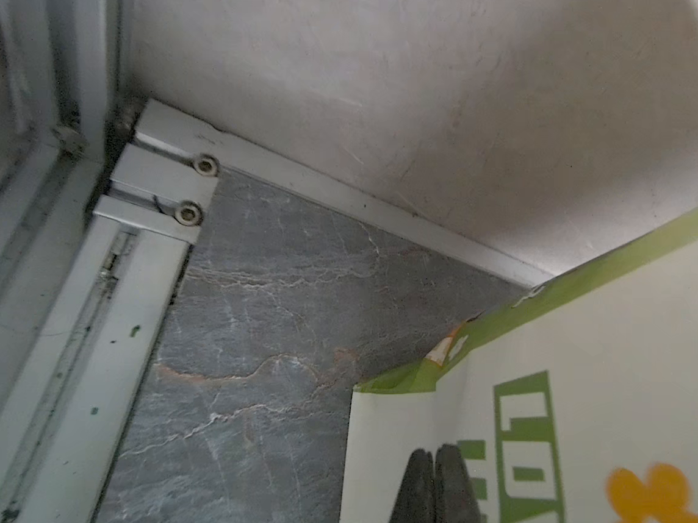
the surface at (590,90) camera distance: 0.185 m
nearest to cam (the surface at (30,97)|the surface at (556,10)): The surface at (556,10)
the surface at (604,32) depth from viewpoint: 0.160 m
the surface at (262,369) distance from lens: 0.209 m
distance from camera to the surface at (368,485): 0.191 m
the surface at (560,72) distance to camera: 0.181 m
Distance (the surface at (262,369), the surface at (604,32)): 0.214 m
